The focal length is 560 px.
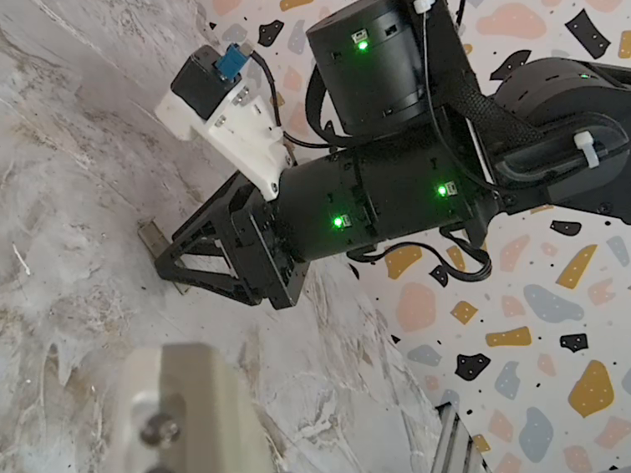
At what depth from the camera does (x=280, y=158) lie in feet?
1.16

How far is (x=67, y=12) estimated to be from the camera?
0.45 metres

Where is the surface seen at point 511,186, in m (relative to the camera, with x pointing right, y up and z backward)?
(0.091, 0.024, -0.303)

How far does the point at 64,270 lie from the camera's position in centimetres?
31.2

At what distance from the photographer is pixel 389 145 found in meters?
0.32

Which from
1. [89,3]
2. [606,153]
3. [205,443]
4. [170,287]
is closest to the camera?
[205,443]

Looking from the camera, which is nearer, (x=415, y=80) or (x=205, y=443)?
(x=205, y=443)

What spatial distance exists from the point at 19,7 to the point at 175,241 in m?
0.22

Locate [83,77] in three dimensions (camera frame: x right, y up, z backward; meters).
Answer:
(-0.190, 0.121, -0.424)

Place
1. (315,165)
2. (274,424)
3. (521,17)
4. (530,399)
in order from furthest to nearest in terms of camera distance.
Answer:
1. (530,399)
2. (521,17)
3. (274,424)
4. (315,165)

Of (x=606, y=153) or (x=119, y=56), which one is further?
(x=119, y=56)

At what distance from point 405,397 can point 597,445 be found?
257mm

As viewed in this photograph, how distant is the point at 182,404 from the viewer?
7.4cm

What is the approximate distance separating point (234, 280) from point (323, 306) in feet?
0.81

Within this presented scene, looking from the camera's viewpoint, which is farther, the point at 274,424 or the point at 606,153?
the point at 274,424

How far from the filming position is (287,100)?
2.653 feet

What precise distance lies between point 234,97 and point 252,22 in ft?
1.73

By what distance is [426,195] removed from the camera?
321 mm

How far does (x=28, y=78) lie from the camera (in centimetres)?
36.2

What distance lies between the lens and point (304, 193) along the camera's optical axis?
34.0cm

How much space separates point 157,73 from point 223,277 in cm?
26.1

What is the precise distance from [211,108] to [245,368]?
0.632 feet

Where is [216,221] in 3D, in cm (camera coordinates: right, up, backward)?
(-6.4, 0.9, -34.1)
